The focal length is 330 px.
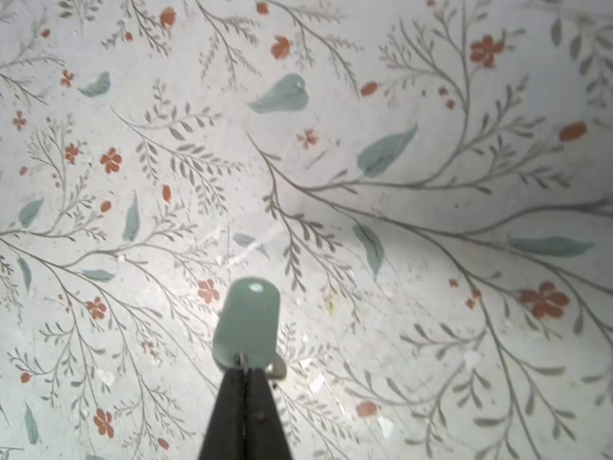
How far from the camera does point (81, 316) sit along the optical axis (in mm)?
217

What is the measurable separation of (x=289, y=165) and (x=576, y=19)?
0.441ft

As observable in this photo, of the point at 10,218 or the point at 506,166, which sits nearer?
the point at 506,166

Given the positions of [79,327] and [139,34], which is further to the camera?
[79,327]

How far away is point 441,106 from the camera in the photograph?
16.7 centimetres

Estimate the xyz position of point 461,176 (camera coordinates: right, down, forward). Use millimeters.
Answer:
(70, -24, 169)

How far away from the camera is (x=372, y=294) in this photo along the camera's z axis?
0.181 m

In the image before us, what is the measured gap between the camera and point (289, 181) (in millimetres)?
183

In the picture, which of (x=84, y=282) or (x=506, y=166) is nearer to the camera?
(x=506, y=166)

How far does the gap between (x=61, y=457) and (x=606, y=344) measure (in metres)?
0.329

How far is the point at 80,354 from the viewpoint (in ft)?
0.722

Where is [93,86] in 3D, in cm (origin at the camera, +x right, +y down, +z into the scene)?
(-14.6, -9.2, 19.9)

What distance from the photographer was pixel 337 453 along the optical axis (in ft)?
0.633

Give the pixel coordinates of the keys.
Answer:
[248, 325]

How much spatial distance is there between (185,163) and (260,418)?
0.502 ft

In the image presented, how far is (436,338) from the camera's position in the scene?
0.178m

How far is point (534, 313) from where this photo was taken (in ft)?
0.559

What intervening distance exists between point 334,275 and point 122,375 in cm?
15.8
